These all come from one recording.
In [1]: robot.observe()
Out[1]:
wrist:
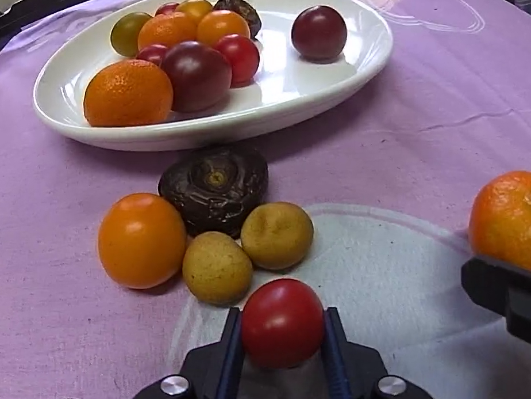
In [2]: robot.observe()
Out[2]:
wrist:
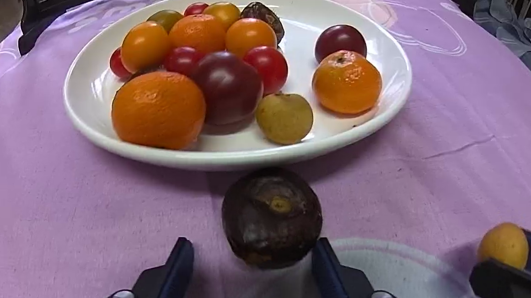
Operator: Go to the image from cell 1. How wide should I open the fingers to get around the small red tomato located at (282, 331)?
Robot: That'd be about 0.026 m.
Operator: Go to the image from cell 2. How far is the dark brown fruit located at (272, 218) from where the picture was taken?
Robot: Its depth is about 0.105 m.
